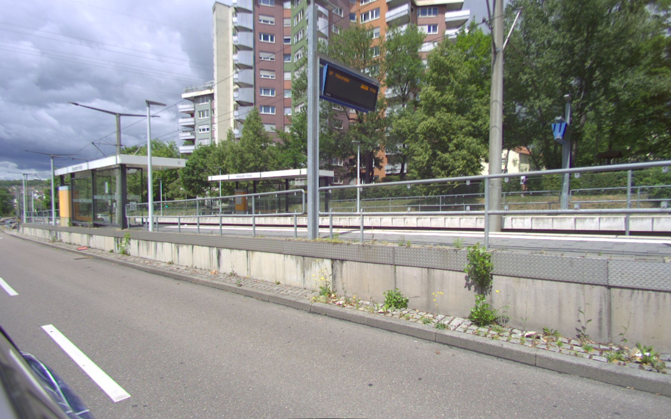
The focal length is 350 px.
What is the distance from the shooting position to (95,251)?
46.1 feet

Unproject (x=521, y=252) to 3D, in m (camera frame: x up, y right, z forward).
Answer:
(-0.48, 2.12, 3.86)

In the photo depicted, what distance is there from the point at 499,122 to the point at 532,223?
436 centimetres

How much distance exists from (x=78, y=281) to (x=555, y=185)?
27517 millimetres

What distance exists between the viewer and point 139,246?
1117 cm

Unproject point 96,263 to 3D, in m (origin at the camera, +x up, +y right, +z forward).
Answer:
(-1.74, -7.63, 11.39)

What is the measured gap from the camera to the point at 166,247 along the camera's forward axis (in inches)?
389

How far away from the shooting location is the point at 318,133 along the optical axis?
6.17 metres

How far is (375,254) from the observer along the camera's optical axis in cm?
508

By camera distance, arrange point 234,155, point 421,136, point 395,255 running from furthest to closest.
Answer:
1. point 234,155
2. point 421,136
3. point 395,255

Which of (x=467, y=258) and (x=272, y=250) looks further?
(x=272, y=250)

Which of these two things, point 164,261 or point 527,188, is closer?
point 164,261

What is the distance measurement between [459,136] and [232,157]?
2467 centimetres

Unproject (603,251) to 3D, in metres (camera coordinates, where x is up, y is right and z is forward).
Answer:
(-0.43, 2.79, 3.57)

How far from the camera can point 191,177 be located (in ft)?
142

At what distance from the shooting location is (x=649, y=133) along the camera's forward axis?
21548mm

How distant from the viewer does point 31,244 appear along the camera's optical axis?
66.7 feet

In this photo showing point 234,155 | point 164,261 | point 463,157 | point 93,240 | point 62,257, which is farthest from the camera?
point 234,155

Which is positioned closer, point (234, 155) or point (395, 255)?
point (395, 255)

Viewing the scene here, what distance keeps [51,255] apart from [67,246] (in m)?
2.73

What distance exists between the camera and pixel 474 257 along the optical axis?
4.20 m

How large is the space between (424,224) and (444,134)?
35.1 ft

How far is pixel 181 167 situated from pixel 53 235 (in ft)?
39.6
